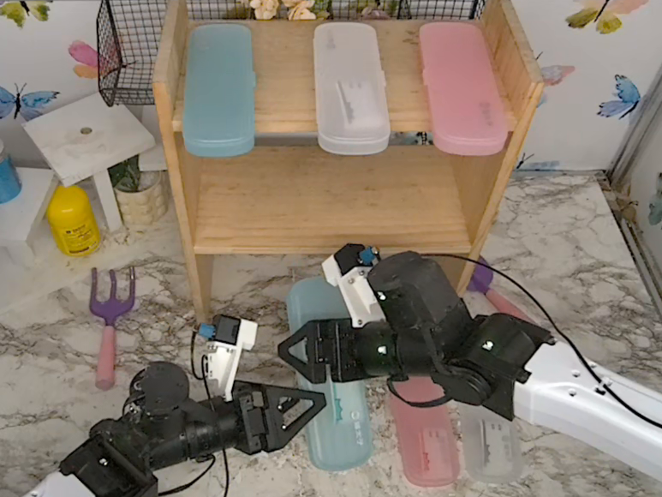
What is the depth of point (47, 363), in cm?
98.9
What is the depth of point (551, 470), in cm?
87.9
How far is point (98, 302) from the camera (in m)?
1.054
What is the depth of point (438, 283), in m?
0.591
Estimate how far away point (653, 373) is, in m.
0.974
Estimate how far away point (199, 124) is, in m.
0.689
